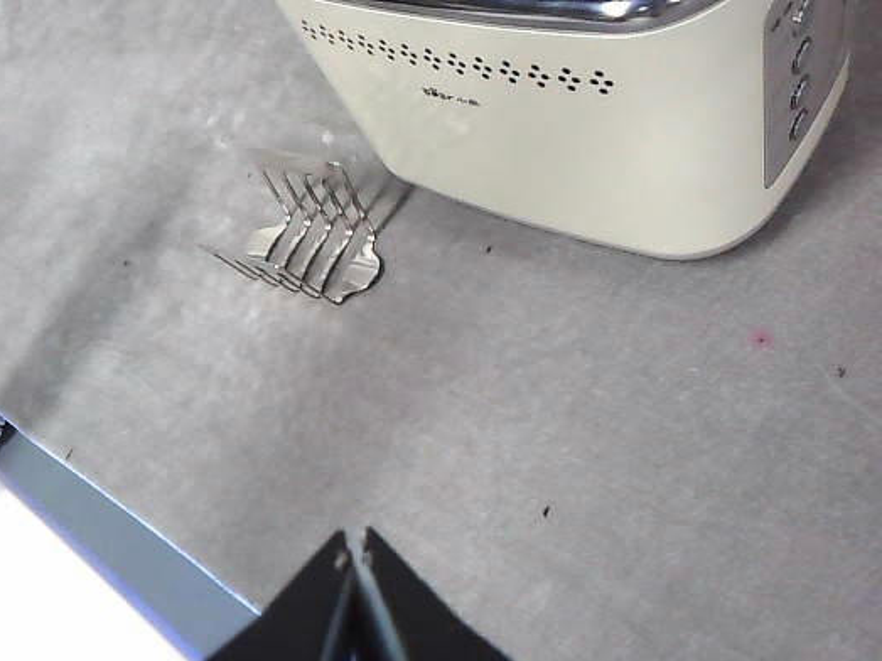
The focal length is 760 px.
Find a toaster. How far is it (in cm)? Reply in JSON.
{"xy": [596, 118], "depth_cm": 31.3}
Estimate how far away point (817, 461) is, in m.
0.345
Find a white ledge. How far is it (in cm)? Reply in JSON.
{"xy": [24, 591], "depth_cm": 53.5}
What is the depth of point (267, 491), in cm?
47.2
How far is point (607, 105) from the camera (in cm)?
30.1
